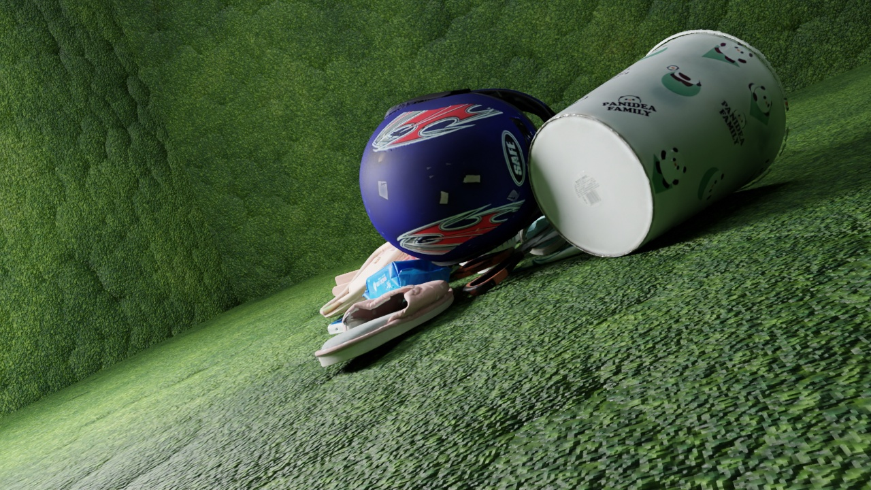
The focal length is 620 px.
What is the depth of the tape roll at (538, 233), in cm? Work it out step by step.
Endpoints: (518, 250), (552, 224)
True span ≈ 6.8 cm
Span in the image = √((552 − 518)² + (250 − 224)²) = 43 px
Distance from the camera = focal length × true span / span in the image = 620 × 6.8 / 43 = 98.0 cm
